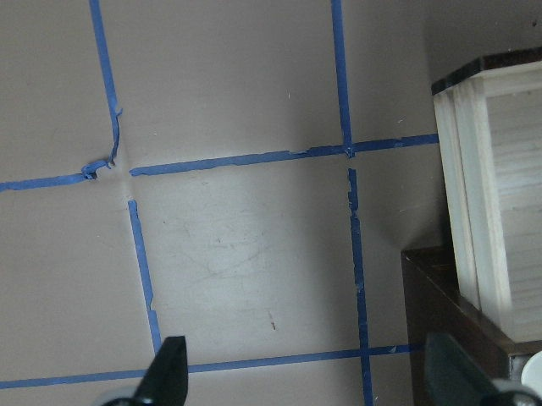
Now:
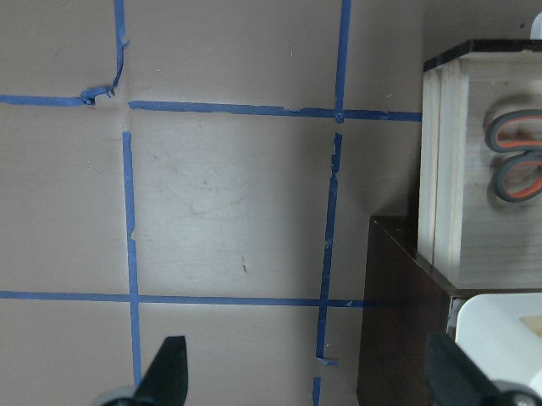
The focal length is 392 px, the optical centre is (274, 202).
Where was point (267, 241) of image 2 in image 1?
[293, 293]
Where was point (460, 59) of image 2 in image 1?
[471, 79]
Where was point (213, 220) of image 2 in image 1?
[233, 278]
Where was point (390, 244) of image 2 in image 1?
[428, 284]
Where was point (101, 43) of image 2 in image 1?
[95, 116]
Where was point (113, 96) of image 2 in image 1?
[113, 166]
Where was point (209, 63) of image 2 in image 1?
[205, 118]
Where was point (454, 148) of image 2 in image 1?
[482, 177]
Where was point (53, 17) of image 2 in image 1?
[46, 98]
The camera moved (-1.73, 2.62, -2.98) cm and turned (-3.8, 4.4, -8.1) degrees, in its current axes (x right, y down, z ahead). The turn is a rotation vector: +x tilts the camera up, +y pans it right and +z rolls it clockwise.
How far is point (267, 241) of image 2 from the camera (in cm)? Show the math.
In image 1: (293, 293)
Lens distortion: small
Without the rotation = (293, 293) rotated by (3.8, -4.4, 8.1) degrees = (252, 266)
Parallax in y = 266 - 241 = 25 px
Pixels from centre = 266 - 202 = 64 px
Depth = (focal length × move down - pixels from centre × move ahead) / parallax = (392 × 2.62 - 64 × (-2.98)) / 25 = (1027.04 - (-190.72)) / 25 = 1217.76 / 25 = 48.7 cm
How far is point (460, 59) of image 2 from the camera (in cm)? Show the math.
In image 1: (471, 79)
Lens distortion: small
Without the rotation = (471, 79) rotated by (3.8, -4.4, 8.1) degrees = (455, 82)
Parallax in y = 82 - 59 = 23 px
Pixels from centre = 82 - 202 = -120 px
Depth = (focal length × move down - pixels from centre × move ahead) / parallax = (392 × 2.62 - (-120) × (-2.98)) / 23 = (1027.04 - 357.6) / 23 = 669.44 / 23 = 29.1 cm
